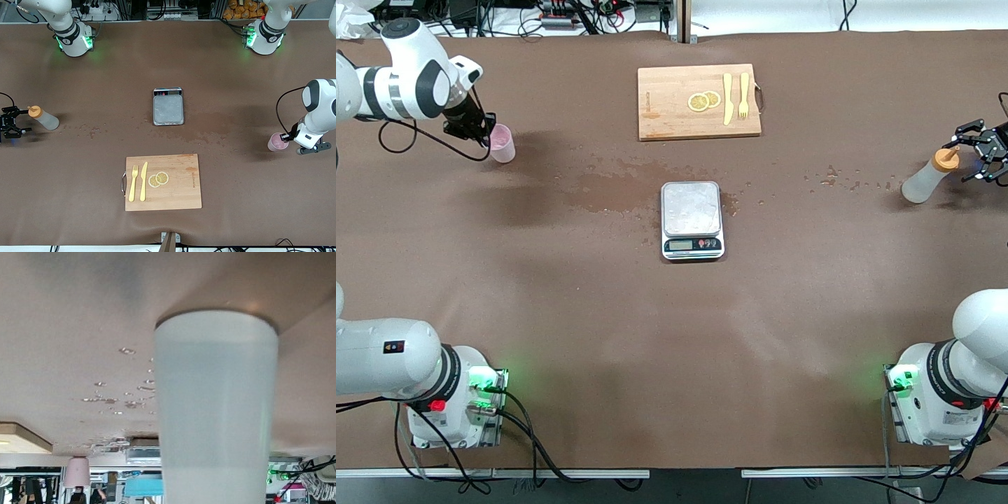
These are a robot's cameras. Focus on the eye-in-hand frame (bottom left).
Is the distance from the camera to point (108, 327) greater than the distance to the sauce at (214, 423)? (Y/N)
Y
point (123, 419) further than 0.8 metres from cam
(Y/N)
N
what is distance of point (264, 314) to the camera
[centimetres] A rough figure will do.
19 centimetres
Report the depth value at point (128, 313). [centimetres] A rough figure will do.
20 centimetres
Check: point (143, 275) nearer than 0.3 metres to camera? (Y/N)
Y
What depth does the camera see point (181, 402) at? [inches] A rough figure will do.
8 inches
